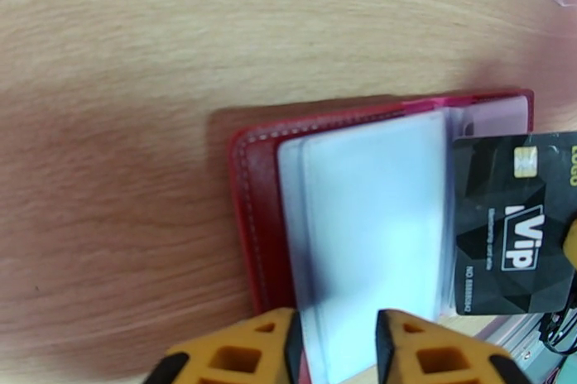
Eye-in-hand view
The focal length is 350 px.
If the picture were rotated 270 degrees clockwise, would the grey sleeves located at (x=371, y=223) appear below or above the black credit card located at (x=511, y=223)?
below

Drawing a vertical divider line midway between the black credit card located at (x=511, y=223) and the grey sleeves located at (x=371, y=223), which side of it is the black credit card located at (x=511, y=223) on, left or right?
right

